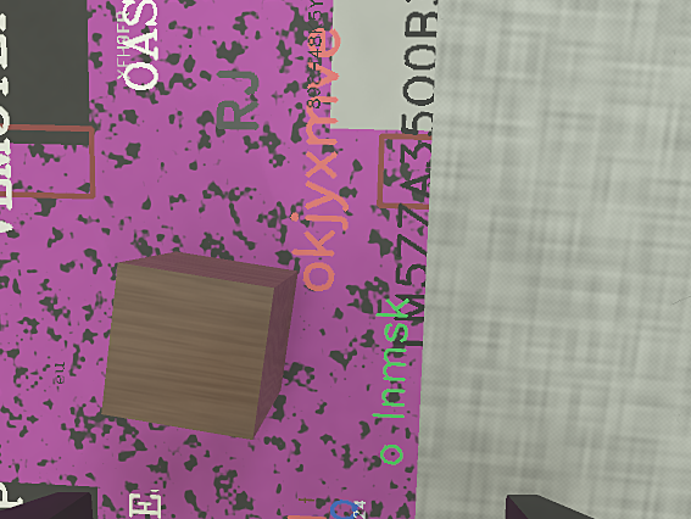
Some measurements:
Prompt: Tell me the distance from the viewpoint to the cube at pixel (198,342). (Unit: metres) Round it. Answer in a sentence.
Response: The range from the camera to the cube at pixel (198,342) is 0.14 m.

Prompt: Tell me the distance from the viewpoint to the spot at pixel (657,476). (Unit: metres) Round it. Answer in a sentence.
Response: The range from the camera to the spot at pixel (657,476) is 0.17 m.

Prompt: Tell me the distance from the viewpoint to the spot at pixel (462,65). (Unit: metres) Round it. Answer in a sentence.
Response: The range from the camera to the spot at pixel (462,65) is 0.17 m.

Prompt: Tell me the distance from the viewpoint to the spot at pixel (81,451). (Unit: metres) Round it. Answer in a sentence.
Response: The range from the camera to the spot at pixel (81,451) is 0.18 m.

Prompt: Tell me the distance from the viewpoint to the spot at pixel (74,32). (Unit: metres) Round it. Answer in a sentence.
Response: The range from the camera to the spot at pixel (74,32) is 0.17 m.

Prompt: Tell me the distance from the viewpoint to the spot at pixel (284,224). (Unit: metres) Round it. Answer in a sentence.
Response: The range from the camera to the spot at pixel (284,224) is 0.17 m.

